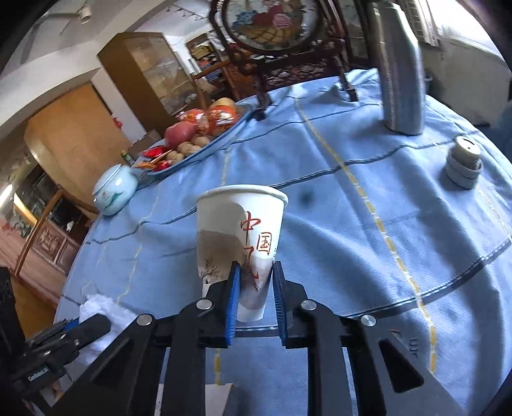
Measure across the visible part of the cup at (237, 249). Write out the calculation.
Real size ≈ 5.1 cm
Edges: (197, 241), (274, 258)
Size in pixels = √((274 − 197)² + (258 − 241)²) = 79 px
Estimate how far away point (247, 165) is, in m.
0.284
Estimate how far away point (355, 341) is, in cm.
6.1
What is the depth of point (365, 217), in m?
0.155
